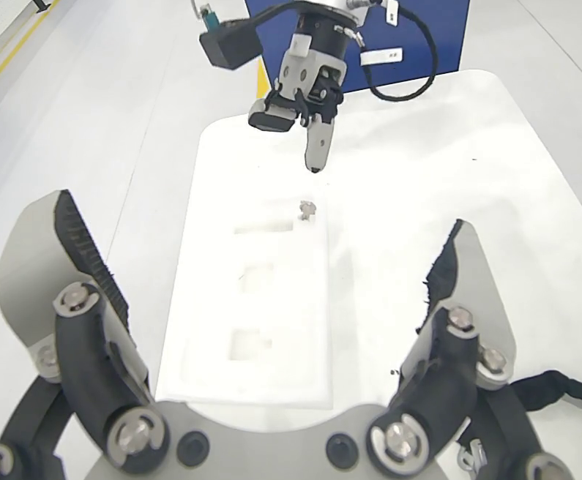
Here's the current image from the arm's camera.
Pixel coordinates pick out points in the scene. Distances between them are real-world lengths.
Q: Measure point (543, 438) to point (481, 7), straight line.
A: 6.9 ft
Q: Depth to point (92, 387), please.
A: 0.2 ft
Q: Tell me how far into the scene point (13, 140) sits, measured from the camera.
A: 6.6 ft
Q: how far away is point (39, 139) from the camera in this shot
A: 6.4 ft
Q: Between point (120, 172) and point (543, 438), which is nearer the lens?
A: point (543, 438)
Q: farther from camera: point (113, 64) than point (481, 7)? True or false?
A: true
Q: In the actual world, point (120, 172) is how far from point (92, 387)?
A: 5.9 ft
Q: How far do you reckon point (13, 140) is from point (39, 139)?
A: 0.8 ft
